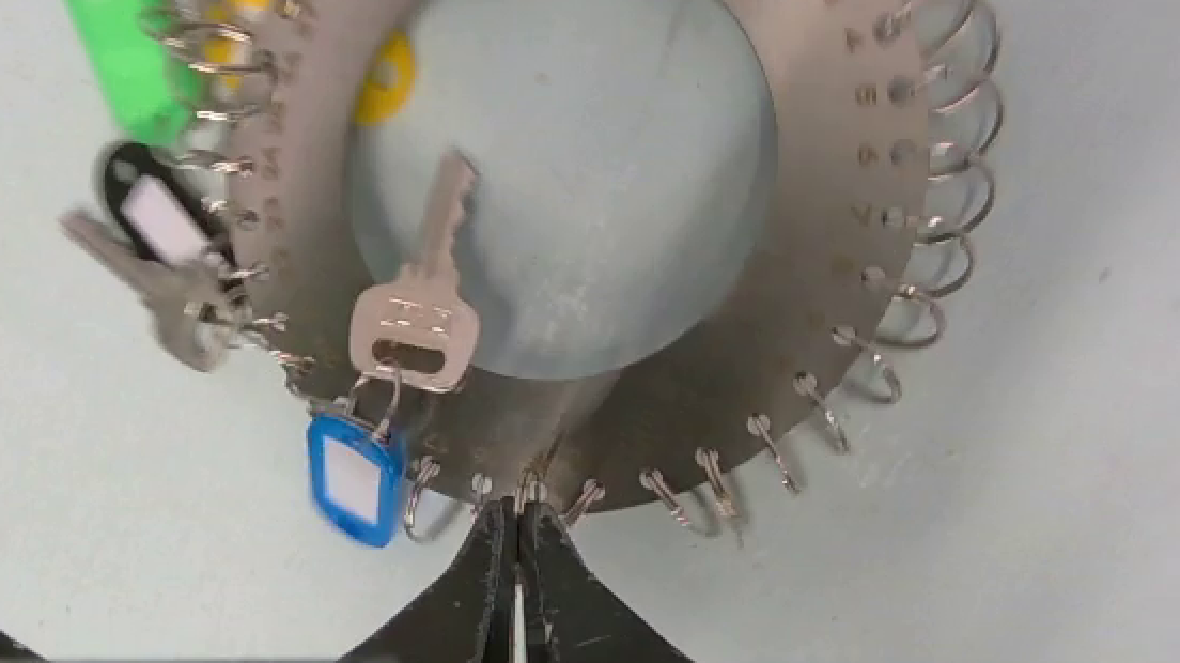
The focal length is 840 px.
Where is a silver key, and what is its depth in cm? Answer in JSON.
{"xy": [420, 313], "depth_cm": 17.8}
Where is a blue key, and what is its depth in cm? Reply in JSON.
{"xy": [358, 469], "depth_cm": 18.7}
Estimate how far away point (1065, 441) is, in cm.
17.0
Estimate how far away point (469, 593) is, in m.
0.100
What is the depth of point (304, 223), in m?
0.188
